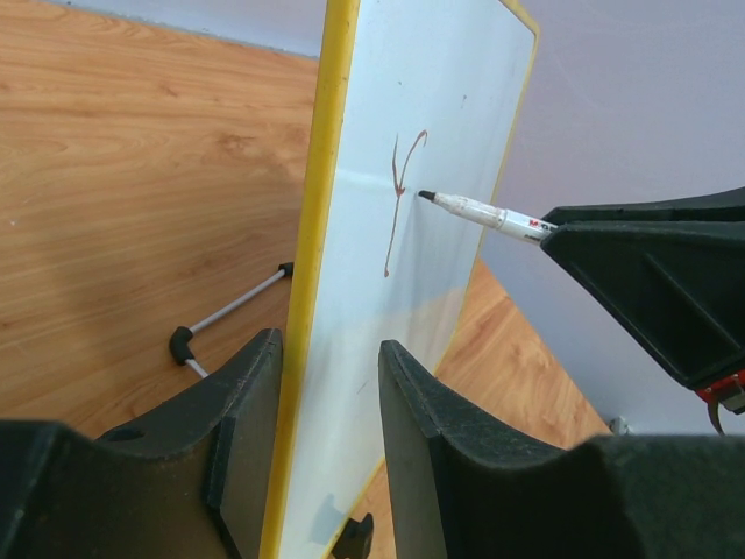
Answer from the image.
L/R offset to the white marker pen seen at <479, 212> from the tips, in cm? right: 6.0 centimeters
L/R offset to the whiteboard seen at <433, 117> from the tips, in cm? right: 3.8 centimeters
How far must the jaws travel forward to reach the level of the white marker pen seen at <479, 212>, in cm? 7.1 centimeters
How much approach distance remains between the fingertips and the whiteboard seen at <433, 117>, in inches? 3.3 inches
